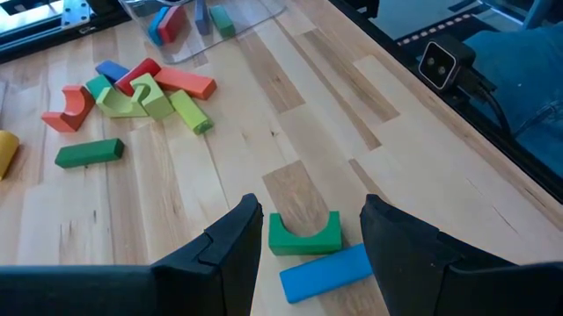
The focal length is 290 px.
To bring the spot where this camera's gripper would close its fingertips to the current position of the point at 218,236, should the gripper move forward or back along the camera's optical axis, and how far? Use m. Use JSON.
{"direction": "back", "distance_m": 0.038}

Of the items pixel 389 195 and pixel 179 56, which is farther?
pixel 179 56

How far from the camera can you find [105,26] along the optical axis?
0.525m

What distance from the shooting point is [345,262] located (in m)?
0.233

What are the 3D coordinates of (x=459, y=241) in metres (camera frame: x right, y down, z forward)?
(0.042, 0.020, 0.068)

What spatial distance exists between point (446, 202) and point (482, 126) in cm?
10.6

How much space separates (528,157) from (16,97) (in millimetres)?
687

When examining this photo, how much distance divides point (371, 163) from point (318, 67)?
0.553ft

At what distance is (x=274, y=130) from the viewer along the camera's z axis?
0.341 metres

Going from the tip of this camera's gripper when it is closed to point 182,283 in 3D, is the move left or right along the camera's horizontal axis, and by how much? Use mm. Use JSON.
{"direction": "left", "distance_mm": 25}

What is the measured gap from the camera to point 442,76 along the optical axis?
1.044 feet

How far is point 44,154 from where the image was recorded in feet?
1.202

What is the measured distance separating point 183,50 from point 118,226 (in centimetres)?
29.4

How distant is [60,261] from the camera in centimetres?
28.2

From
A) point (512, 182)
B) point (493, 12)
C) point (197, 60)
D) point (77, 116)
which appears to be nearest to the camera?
point (512, 182)

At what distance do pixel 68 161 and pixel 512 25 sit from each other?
6.981ft

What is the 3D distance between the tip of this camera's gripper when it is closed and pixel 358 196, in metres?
0.184

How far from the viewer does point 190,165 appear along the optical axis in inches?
12.91

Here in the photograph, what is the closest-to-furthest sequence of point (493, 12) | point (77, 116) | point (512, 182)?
point (512, 182) < point (77, 116) < point (493, 12)

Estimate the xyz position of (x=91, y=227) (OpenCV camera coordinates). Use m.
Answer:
(-0.203, 0.071, 0.298)

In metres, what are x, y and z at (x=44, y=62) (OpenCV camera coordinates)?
(-0.416, -0.170, 0.488)

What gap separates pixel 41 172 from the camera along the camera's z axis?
0.350 meters

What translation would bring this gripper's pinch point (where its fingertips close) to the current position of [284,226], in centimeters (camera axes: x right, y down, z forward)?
(-1.0, 4.0, 14.3)

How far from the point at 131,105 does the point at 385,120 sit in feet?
1.074

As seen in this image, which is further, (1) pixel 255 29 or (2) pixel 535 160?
(1) pixel 255 29

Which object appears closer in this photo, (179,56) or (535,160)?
(535,160)

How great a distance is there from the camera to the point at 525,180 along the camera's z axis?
0.268m
